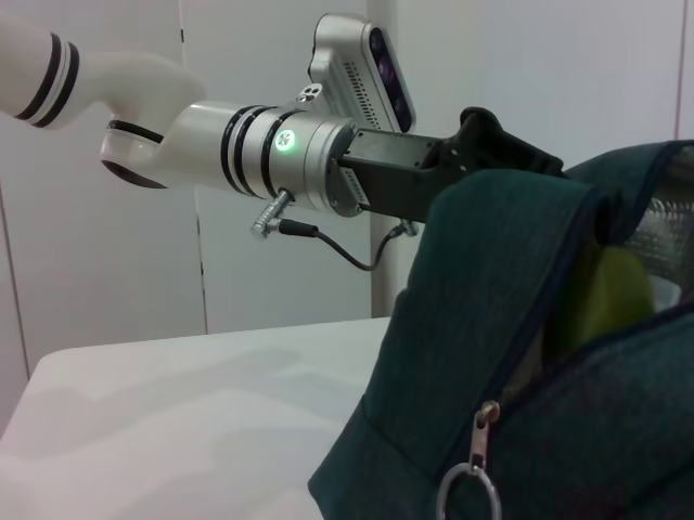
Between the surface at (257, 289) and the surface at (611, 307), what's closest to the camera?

The surface at (611, 307) is closer.

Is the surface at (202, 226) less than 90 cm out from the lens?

no

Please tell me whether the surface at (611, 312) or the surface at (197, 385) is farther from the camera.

The surface at (197, 385), by depth.

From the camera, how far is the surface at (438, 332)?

24.1 cm from the camera.

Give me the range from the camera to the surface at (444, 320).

That's 24.0 cm.

